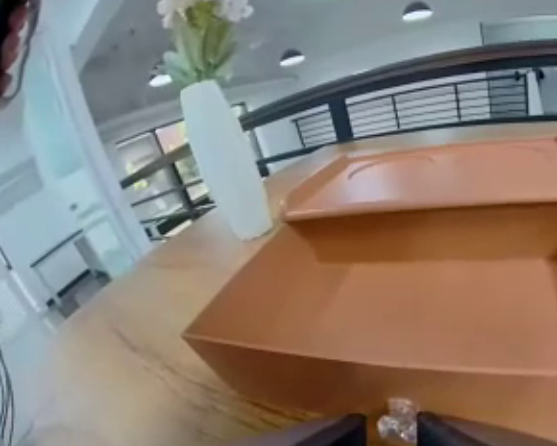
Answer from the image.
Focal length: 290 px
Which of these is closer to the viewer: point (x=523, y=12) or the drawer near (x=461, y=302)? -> the drawer near (x=461, y=302)
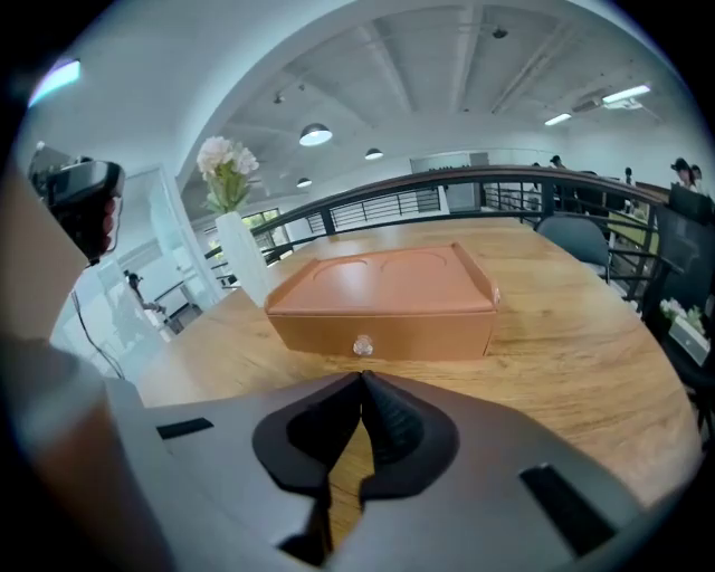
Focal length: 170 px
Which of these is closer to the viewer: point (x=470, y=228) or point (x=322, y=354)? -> point (x=322, y=354)
